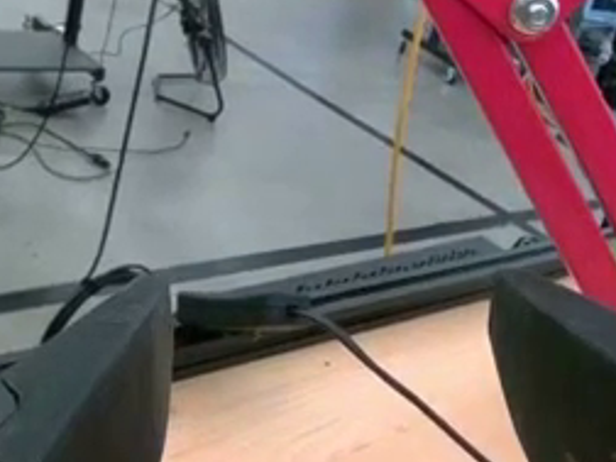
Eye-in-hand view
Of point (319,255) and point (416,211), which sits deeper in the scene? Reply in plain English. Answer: Point (416,211).
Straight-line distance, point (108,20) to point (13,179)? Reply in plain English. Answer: My estimate is 154 cm.
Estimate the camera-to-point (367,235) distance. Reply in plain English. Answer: I'd estimate 248 cm.
